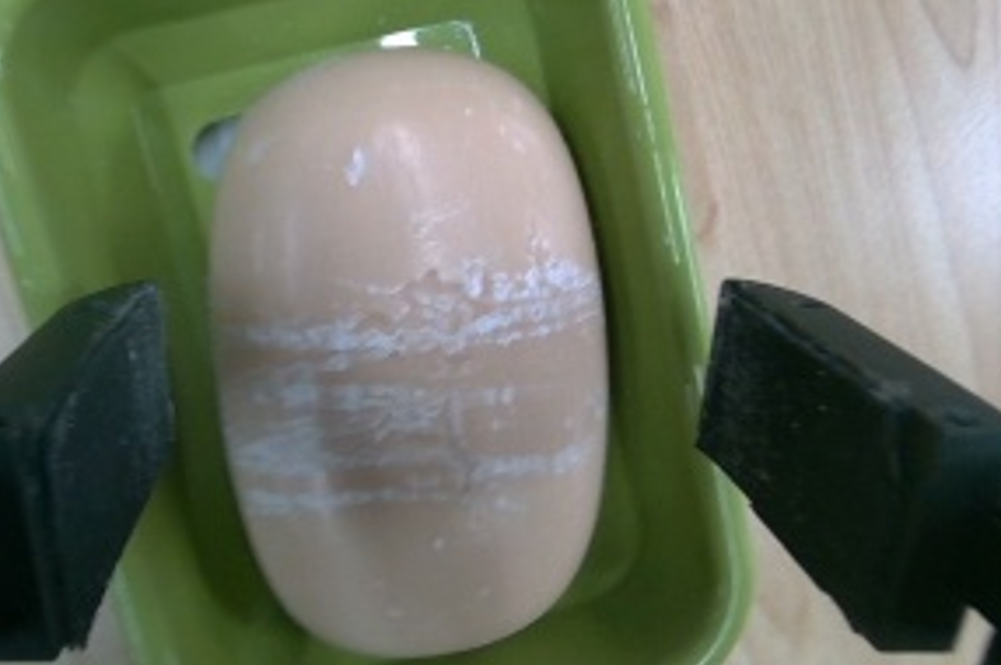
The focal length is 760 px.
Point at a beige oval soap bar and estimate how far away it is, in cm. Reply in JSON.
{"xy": [407, 285], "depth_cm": 8.0}
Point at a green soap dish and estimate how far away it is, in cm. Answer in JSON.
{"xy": [166, 1], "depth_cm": 10.9}
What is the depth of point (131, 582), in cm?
10.3
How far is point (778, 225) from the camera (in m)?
0.148
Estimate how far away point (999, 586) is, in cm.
6.4
